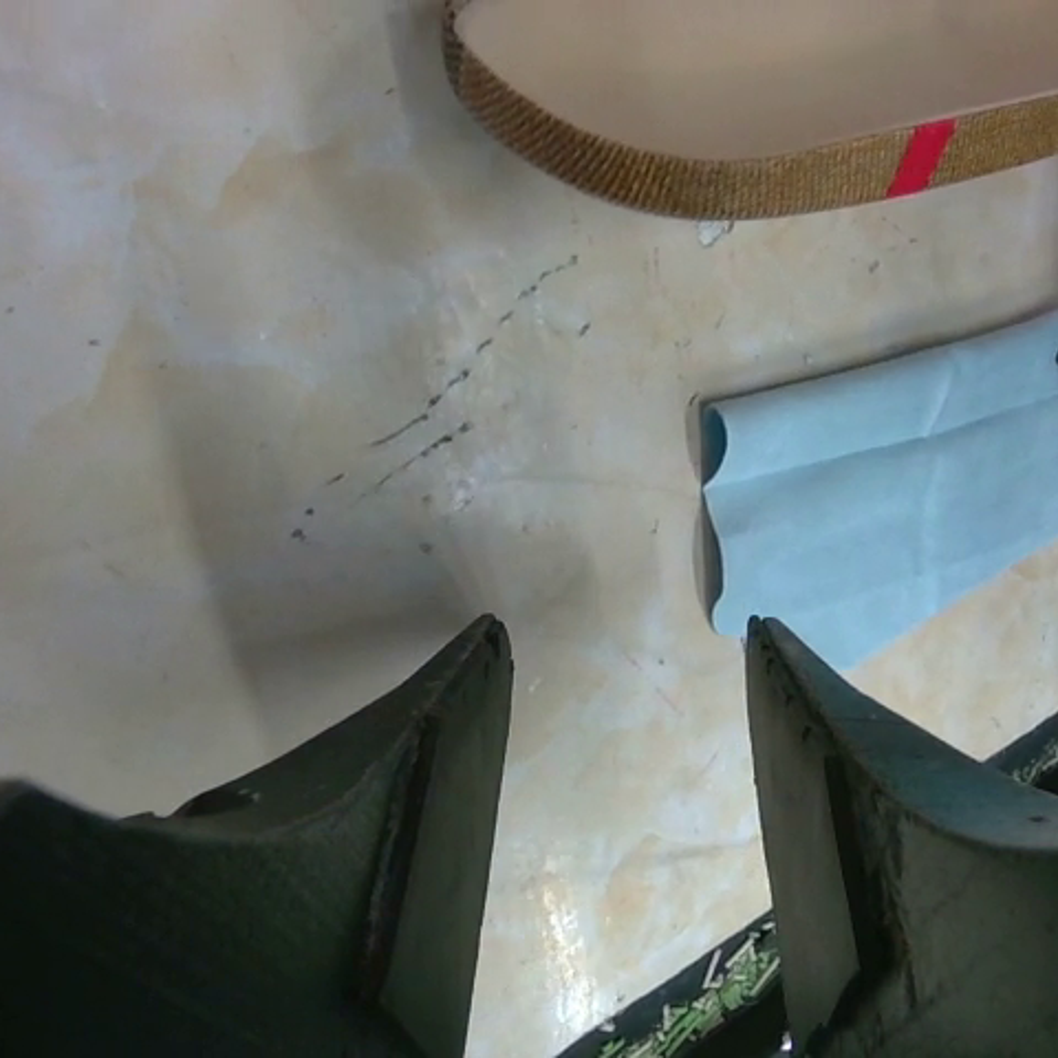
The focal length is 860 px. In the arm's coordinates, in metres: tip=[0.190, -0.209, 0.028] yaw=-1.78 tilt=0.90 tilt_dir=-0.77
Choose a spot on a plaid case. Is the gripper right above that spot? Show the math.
Plaid case: pixel (834, 111)
Going straight down, the gripper lands at: (572, 618)
Gap right in the image ≈ 0.013 m
Gap up in the image ≈ 0.079 m
Image right, in the arm's axes = (cos(yaw), sin(yaw)) = (cos(-1.78), sin(-1.78)) = (-0.208, -0.978)
Image up, in the arm's axes = (-sin(yaw), cos(yaw)) = (0.978, -0.208)
Move = gap right · image right + gap up · image up = 0.013 · (-0.208, -0.978) + 0.079 · (0.978, -0.208) = (0.075, -0.029) m
Target = tip + move = (0.190, -0.209) + (0.075, -0.029) = (0.265, -0.238) m
Length of the move = √(0.075² + (-0.029)²) = 0.080 m
Lined up (within 0.02 m)? 0.080 ≥ 0.02, so no
